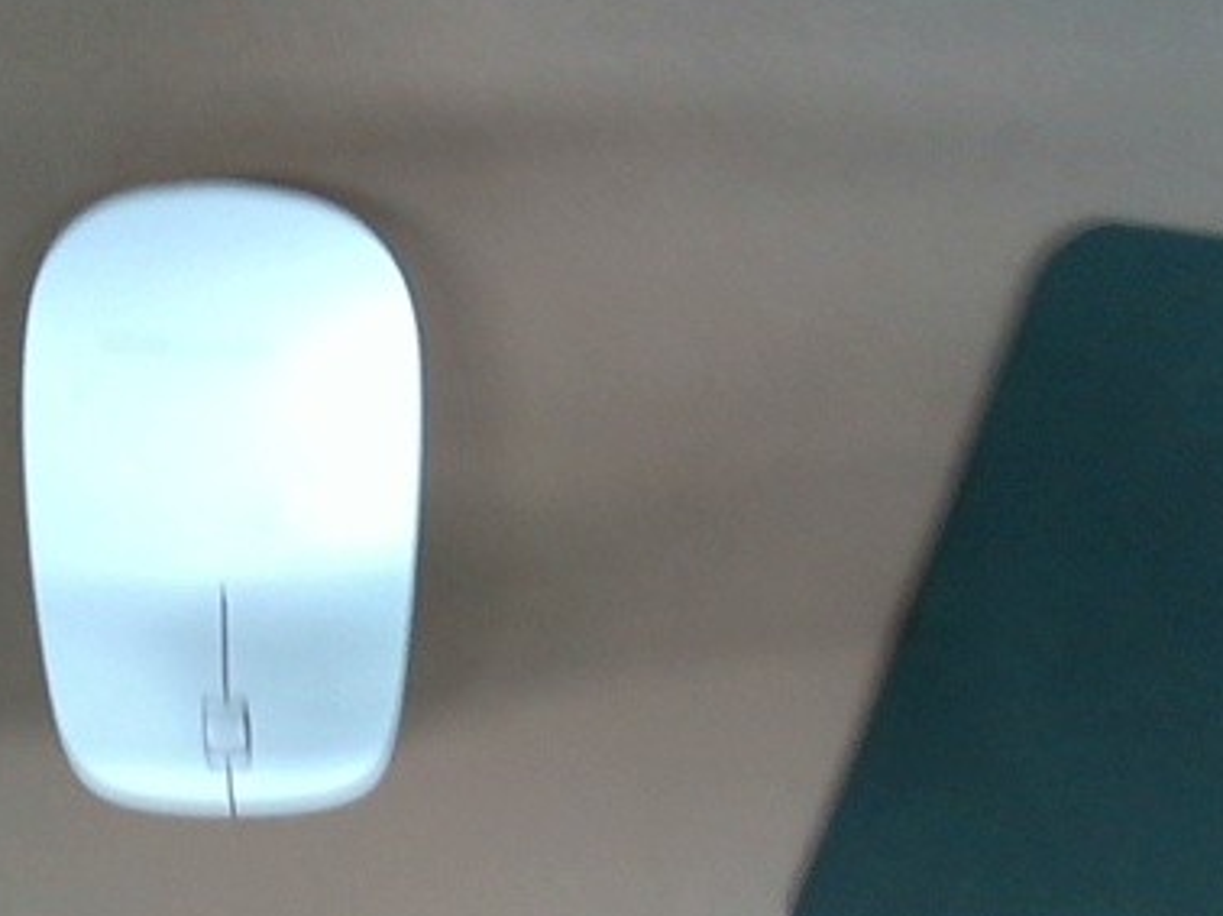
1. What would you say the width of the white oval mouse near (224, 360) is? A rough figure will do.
6 centimetres
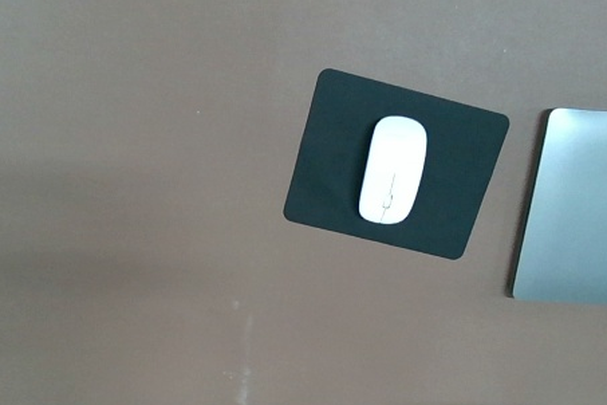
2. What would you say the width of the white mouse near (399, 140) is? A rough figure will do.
6 centimetres
